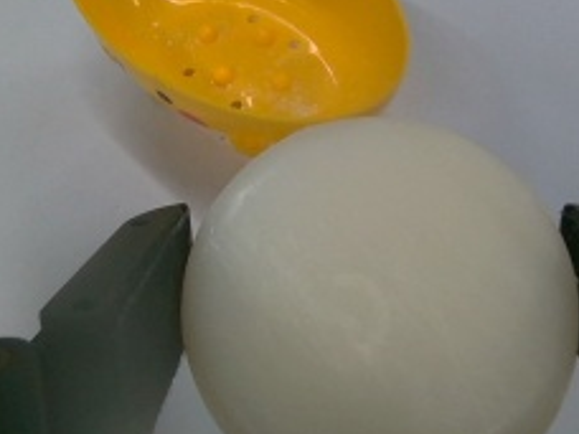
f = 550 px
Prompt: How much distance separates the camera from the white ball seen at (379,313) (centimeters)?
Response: The depth is 7.2 cm.

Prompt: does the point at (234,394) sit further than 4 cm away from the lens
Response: Yes

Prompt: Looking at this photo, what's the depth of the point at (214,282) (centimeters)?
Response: That's 7.8 cm.

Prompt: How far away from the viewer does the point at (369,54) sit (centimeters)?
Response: I'd say 17.8 cm.

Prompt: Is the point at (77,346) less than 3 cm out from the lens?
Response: No

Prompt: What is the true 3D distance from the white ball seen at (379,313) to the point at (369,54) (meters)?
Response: 0.125 m or so.

